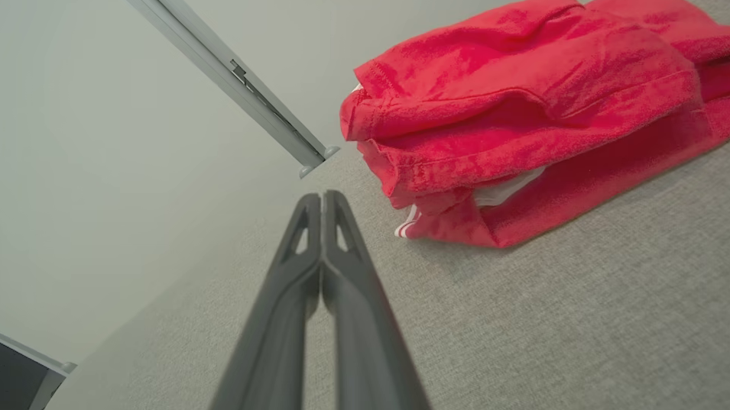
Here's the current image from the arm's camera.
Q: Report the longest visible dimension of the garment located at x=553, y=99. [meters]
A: 0.181 meters
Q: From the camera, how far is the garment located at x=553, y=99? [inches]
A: 6.7 inches
